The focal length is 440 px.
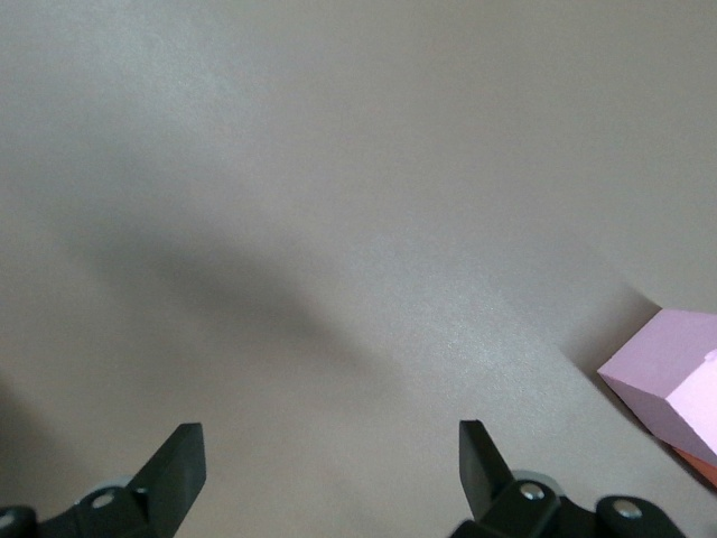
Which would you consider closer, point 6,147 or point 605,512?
point 605,512

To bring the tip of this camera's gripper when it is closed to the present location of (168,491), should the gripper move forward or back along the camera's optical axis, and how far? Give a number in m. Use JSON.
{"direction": "back", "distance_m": 0.043}

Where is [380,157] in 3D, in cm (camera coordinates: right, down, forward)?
(1.2, -7.2, 27.5)

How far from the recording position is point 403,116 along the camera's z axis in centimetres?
27.6

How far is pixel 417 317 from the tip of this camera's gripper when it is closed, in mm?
122

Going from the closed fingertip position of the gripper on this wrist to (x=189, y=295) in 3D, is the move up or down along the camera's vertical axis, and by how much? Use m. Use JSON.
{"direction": "up", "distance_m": 0.045}

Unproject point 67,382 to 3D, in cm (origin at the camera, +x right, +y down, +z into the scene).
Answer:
(-17.9, 6.8, 26.2)

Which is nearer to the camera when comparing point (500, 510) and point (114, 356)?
point (500, 510)

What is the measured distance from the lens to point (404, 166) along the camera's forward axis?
0.28 metres

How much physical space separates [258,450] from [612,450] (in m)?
0.22

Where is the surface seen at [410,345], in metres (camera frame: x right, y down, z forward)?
(0.031, 0.047, 0.272)

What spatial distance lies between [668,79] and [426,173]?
17.3 cm

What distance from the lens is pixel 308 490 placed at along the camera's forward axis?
26.7cm

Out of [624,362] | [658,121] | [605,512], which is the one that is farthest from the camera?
[658,121]

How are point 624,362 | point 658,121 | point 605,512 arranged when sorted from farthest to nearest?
point 658,121 > point 624,362 > point 605,512

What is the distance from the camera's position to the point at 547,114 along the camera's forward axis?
0.28 m

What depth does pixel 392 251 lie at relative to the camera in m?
0.27

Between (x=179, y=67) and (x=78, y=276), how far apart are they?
145mm

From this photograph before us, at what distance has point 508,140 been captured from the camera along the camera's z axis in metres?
0.28

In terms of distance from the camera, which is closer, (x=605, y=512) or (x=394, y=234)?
(x=605, y=512)

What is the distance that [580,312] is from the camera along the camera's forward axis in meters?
0.28

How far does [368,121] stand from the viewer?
27.6 centimetres

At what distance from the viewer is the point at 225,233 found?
0.886ft

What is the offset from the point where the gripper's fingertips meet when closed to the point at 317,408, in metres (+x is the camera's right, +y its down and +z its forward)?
(-0.016, 0.026, 0.105)

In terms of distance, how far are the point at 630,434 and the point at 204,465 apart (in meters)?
0.26

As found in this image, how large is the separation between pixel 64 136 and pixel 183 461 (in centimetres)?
23.7

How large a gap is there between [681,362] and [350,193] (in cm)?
20.7
